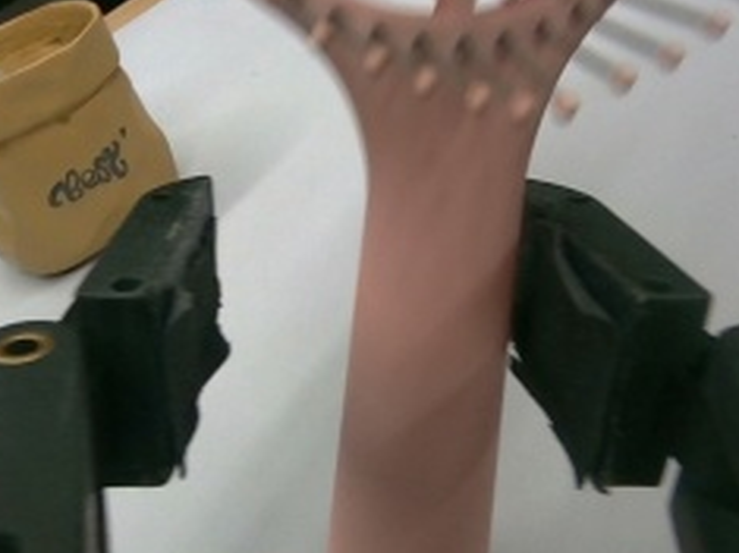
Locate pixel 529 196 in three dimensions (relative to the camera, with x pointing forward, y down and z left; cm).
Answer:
(10.2, -1.2, -2.3)

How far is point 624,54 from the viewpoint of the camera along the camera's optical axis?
0.920ft

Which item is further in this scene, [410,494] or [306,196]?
[306,196]

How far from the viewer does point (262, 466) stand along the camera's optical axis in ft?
0.594

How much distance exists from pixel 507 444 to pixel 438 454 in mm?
79

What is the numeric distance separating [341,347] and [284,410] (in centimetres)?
2.6

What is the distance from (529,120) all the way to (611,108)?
0.619ft

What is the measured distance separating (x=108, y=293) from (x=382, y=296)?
0.036 metres

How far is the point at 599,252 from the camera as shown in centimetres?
8.5

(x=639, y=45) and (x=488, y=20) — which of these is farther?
(x=639, y=45)

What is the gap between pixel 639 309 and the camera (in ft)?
0.245

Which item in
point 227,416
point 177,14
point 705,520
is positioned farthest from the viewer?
point 177,14

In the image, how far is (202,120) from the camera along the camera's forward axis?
324mm

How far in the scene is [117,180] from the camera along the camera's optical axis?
252 mm

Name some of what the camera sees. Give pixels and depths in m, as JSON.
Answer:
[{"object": "brush handle", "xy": [429, 340], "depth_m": 0.094}]

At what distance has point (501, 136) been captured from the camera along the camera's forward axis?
0.087 metres

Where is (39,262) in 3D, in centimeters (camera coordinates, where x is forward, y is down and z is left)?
(25.1, -0.5, 12.6)

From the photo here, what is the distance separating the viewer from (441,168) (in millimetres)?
87
